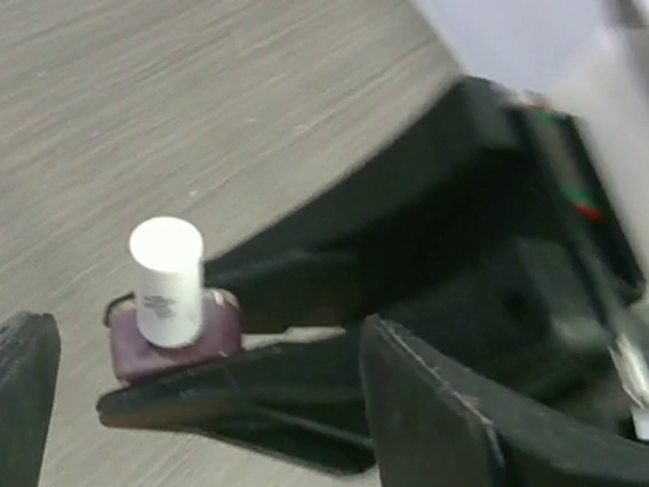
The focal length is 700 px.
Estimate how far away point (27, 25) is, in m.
0.563
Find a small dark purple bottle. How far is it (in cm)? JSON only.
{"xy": [177, 323], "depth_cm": 16.7}
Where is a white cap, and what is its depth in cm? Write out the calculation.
Pixel: (164, 247)
Endpoints: (136, 282), (202, 282)
Size in the image = 202 − 136 = 66 px
Physical size ≈ 1.5 cm
Depth = focal length × physical size / size in the image = 700 × 1.5 / 66 = 15.9 cm
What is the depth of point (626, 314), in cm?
13.7
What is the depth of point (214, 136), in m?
0.602
